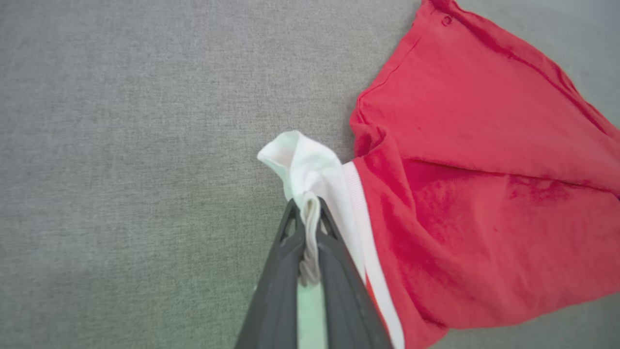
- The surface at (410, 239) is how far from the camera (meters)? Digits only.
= 0.132
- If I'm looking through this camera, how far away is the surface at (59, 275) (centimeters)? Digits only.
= 11.2
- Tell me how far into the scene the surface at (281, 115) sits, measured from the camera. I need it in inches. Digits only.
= 6.3
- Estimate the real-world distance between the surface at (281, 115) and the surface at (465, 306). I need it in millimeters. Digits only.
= 158
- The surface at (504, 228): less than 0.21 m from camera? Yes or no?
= yes
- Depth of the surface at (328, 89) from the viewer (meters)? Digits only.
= 0.174
